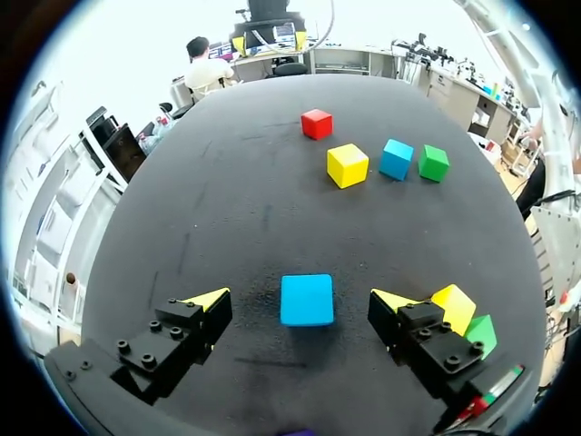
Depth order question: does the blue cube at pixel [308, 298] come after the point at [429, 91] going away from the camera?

nope

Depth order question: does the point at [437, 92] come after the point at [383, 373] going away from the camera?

yep

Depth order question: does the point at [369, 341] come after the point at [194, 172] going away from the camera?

nope

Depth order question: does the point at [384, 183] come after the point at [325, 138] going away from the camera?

nope

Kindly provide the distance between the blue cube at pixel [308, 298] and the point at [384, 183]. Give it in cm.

14.8

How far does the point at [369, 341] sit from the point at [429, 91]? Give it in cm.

220.7

